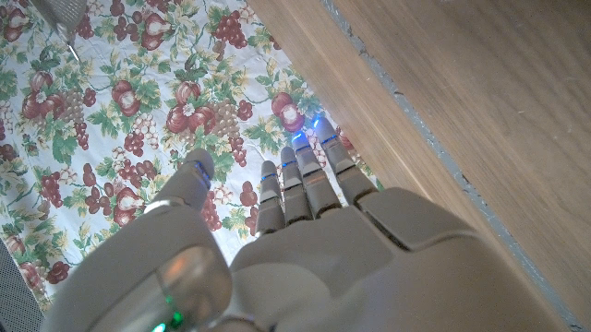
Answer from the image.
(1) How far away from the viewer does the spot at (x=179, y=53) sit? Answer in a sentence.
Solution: The estimated depth of the spot at (x=179, y=53) from the camera is 52.8 cm.
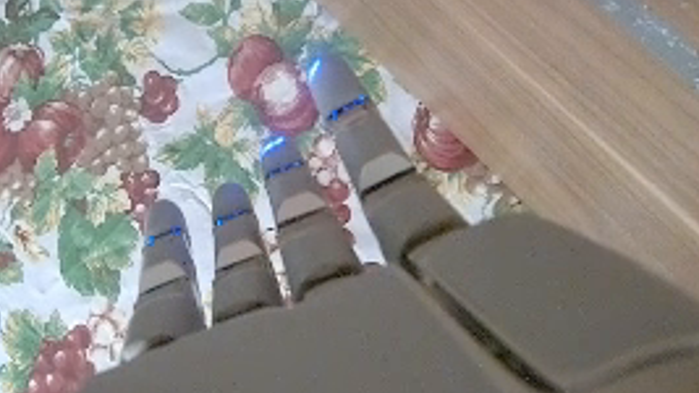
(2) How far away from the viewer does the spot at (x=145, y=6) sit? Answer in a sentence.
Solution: The estimated depth of the spot at (x=145, y=6) from the camera is 52.1 cm.
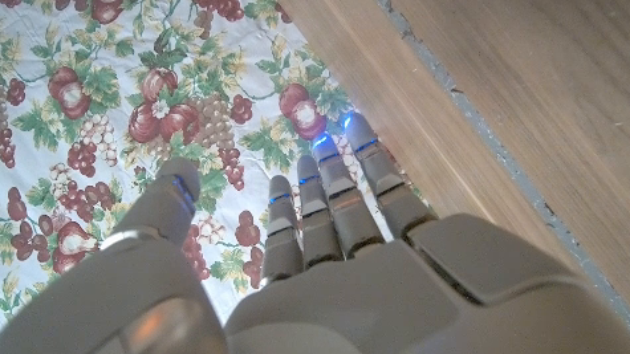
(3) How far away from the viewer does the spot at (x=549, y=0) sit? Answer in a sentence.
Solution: The estimated depth of the spot at (x=549, y=0) from the camera is 14.0 cm.
